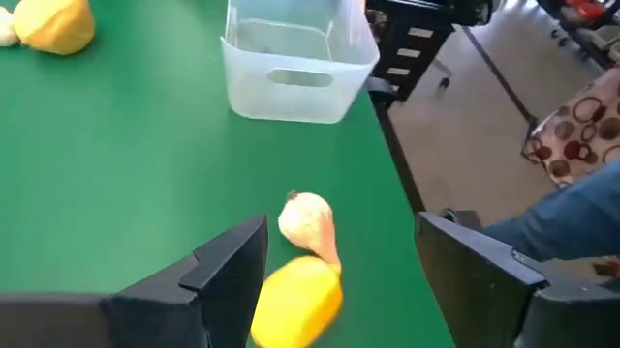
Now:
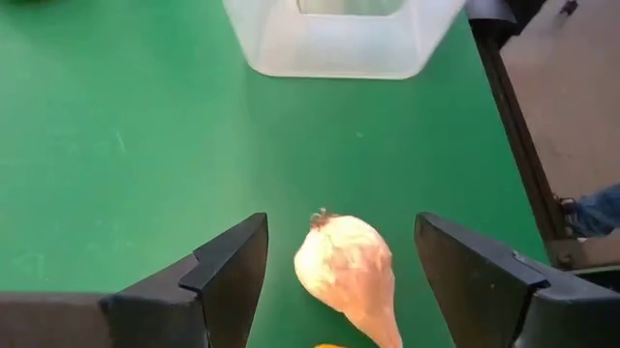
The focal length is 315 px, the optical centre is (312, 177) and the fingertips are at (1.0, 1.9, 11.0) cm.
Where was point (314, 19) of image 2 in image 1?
[281, 87]
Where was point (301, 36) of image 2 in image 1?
[272, 95]
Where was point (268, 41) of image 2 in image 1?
[250, 96]
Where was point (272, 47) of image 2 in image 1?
[252, 100]
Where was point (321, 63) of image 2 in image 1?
[281, 111]
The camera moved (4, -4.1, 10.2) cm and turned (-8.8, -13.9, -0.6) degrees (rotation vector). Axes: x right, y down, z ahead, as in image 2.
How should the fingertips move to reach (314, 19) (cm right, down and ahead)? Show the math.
Same point in image 1: (281, 87)
Lens distortion: small
Without the rotation = (281, 87) rotated by (8.8, 13.9, 0.6) degrees = (360, 31)
Disparity in x = 360 − 314 = 46 px
Pixels from centre = 360 − 312 = 48 px
Depth = (focal length × move right − pixels from centre × move ahead) / disparity = (315 × 4 − 48 × 10.2) / 46 = (1260 − 489.6) / 46 = 770.4 / 46 = 16.7 cm
Right of the camera = (x − centre x) × depth / focal length = (314 − 312) × 16.7 / 315 = 0.1 cm
Down from the camera = (y − centre y) × depth / focal length = (19 − 177) × 16.7 / 315 = -8.4 cm
Offset = (right, down, depth) − fingertips = (0.1, -8.4, 16.7) − (1.0, 1.9, 11.0) = (-0.9, -10.3, 5.7) cm
Is that point where the fingertips would close? no
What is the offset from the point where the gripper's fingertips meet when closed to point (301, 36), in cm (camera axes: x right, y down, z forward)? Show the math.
Same point in image 1: (272, 95)
Lens distortion: small
Without the rotation = (272, 95) rotated by (8.8, 13.9, 0.6) degrees = (350, 41)
Disparity in x = 350 − 301 = 49 px
Pixels from centre = 350 − 312 = 38 px
Depth = (focal length × move right − pixels from centre × move ahead) / disparity = (315 × 4 − 38 × 10.2) / 49 = (1260 − 387.6) / 49 = 872.4 / 49 = 17.8 cm
Right of the camera = (x − centre x) × depth / focal length = (301 − 312) × 17.8 / 315 = -0.6 cm
Down from the camera = (y − centre y) × depth / focal length = (36 − 177) × 17.8 / 315 = -8.0 cm
Offset = (right, down, depth) − fingertips = (-0.6, -8.0, 17.8) − (1.0, 1.9, 11.0) = (-1.6, -9.9, 6.8) cm
Is that point where the fingertips would close? no
